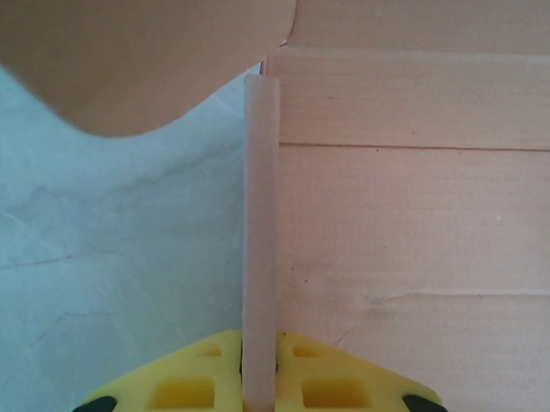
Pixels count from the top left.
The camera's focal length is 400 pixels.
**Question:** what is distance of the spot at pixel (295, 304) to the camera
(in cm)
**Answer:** around 11.5 cm

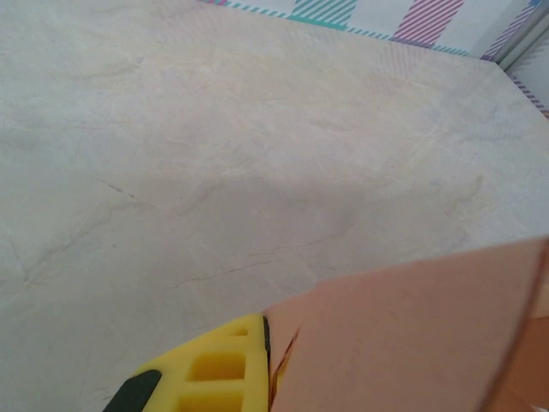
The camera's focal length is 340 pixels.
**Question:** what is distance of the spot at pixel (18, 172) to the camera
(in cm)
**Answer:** around 19.5 cm

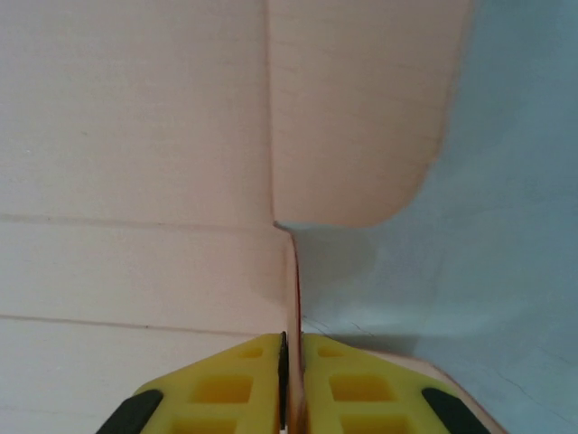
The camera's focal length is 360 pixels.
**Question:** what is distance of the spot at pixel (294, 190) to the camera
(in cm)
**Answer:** around 8.7 cm

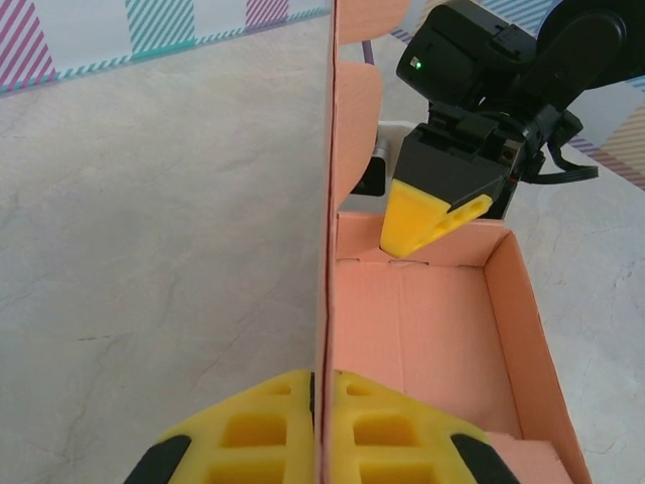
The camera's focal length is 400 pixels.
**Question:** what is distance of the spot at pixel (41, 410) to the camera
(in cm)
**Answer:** around 21.8 cm

